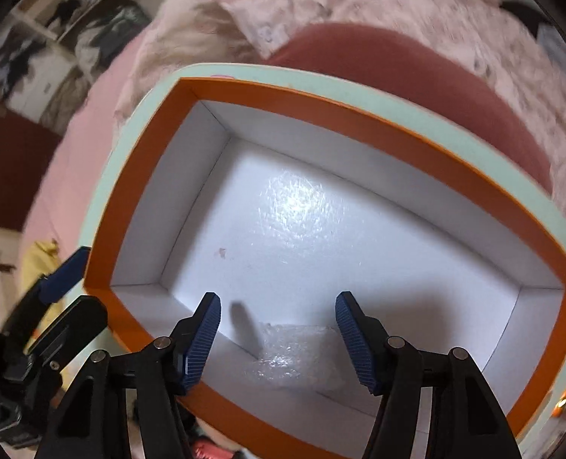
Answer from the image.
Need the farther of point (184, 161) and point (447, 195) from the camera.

Point (184, 161) is the more distant one.

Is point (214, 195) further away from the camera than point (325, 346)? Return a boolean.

true

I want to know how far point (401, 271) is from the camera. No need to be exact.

Roughly 119 millimeters from the viewpoint.

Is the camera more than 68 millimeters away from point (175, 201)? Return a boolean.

true

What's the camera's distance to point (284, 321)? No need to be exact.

That's 130 millimeters.

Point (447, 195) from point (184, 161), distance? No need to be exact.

It comes to 148 millimeters.

